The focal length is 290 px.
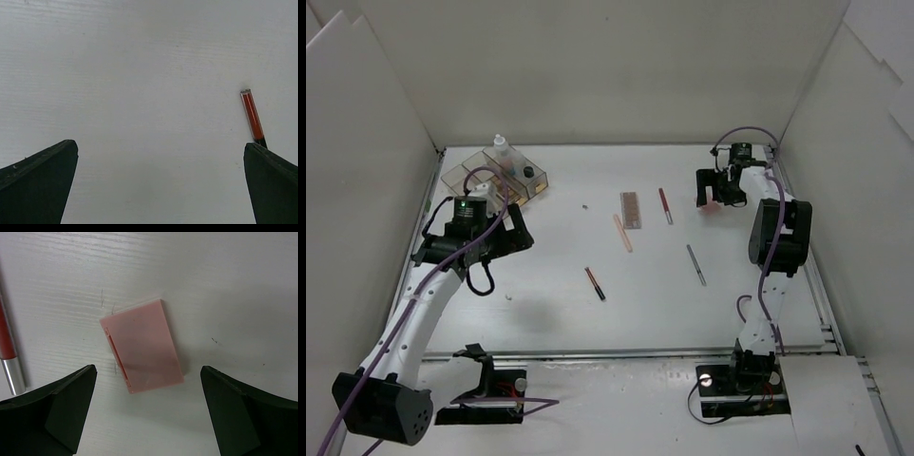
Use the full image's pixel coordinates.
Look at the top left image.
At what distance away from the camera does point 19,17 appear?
11.05 inches

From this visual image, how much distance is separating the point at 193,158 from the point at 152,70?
0.118 m

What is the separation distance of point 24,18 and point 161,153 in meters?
0.201

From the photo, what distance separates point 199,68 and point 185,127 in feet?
0.233

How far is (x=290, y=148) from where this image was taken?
0.382 m

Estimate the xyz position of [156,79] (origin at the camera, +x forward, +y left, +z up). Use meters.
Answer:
(0.322, -0.008, 0.036)

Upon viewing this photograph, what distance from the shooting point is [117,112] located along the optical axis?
317 mm

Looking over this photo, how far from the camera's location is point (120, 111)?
318mm

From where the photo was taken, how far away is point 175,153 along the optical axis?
0.342 m

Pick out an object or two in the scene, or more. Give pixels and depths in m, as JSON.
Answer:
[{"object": "red-and-black pencil", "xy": [252, 116], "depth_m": 0.350}]

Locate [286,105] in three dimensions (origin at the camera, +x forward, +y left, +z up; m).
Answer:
(0.370, -0.185, 0.008)

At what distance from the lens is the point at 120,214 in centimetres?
33.7

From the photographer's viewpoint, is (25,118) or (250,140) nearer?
(25,118)

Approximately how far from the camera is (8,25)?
11.01 inches

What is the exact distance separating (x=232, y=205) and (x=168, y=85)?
0.184m

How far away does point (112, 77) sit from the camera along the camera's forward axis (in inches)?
12.20

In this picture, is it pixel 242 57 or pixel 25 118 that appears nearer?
pixel 25 118

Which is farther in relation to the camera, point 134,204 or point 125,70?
point 134,204
